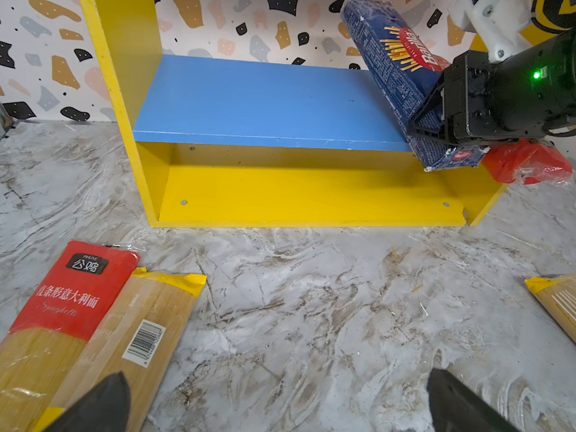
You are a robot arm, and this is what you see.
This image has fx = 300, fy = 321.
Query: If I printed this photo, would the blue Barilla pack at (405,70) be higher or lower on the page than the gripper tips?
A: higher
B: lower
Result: A
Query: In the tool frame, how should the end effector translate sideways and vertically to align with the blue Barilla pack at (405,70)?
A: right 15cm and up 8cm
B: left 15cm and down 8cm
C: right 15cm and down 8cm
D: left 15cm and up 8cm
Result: A
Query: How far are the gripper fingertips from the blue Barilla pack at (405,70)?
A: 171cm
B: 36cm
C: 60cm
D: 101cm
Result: B
